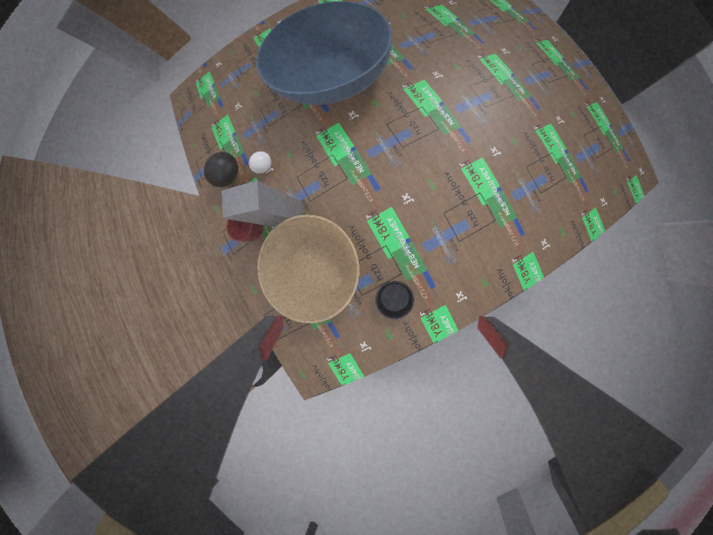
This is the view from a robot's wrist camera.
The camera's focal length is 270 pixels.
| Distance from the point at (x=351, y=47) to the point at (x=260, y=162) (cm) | 29.0 cm |
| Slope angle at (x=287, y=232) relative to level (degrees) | 67 degrees |
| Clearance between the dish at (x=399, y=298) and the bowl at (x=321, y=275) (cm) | 4.1 cm |
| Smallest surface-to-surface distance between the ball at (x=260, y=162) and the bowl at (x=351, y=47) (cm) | 10.2 cm |
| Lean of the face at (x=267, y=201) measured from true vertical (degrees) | 0 degrees |
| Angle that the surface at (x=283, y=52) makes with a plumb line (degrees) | 27 degrees |
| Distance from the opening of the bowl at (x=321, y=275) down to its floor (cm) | 6.3 cm |
